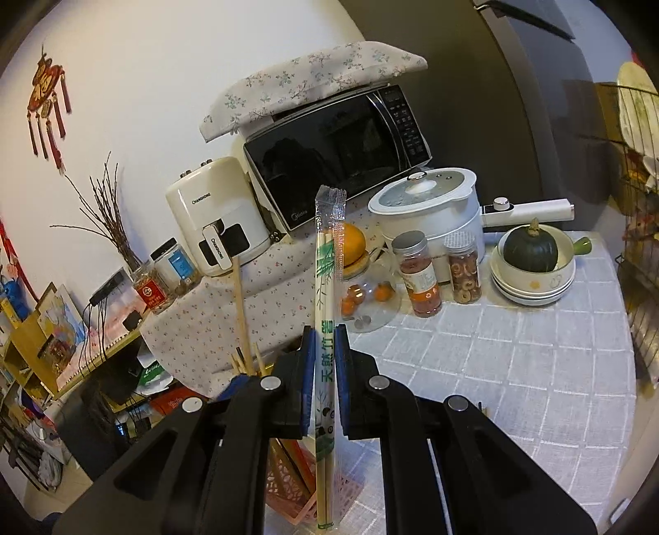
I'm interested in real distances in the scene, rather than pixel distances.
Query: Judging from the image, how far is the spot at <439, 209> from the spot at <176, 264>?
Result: about 0.663 m
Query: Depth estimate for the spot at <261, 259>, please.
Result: about 0.663 m
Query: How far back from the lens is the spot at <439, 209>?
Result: about 0.380 m
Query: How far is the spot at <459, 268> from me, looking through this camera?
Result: about 0.379 m
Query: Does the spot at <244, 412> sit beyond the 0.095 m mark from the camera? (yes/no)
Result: no
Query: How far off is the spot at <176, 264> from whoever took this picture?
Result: about 0.631 m
